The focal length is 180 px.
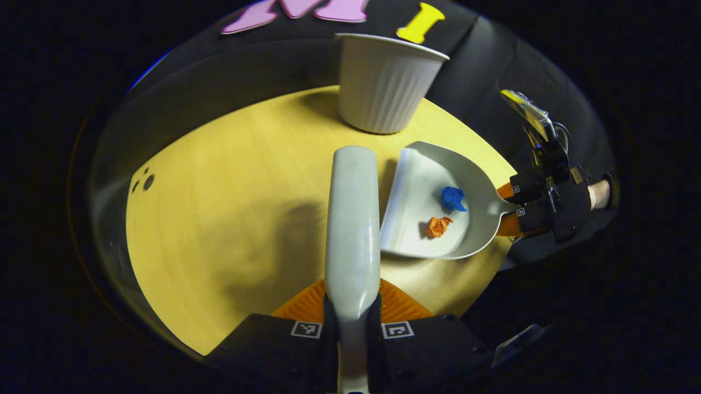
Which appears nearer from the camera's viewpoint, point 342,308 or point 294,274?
point 342,308

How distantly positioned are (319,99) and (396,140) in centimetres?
24.2

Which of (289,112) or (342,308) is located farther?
(289,112)

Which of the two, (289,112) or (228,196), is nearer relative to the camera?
(228,196)

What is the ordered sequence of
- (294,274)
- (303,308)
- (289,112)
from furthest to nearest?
(289,112), (294,274), (303,308)

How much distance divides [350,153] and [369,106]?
181 millimetres

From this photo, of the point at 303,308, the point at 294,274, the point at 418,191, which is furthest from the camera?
the point at 418,191

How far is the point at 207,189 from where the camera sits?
0.699 ft

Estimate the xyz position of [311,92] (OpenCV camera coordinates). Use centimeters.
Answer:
(-10.4, -33.8, 39.1)

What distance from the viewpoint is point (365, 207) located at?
12.4 cm

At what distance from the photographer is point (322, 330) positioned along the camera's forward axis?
6.3 centimetres

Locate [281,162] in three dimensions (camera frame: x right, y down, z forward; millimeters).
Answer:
(-107, -68, 257)

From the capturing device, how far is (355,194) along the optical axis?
4.98 inches

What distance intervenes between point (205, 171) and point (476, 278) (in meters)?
0.492

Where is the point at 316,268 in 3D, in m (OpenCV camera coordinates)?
(-0.038, 0.091, 0.189)

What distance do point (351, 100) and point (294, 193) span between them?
20.8 cm

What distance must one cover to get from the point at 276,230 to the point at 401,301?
0.559 ft

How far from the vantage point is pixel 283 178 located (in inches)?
9.58

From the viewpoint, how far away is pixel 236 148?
26.2cm

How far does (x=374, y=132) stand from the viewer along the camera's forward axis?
311 millimetres

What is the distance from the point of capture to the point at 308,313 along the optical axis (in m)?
0.084

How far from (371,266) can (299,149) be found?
0.807 feet

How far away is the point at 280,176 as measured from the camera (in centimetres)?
24.4
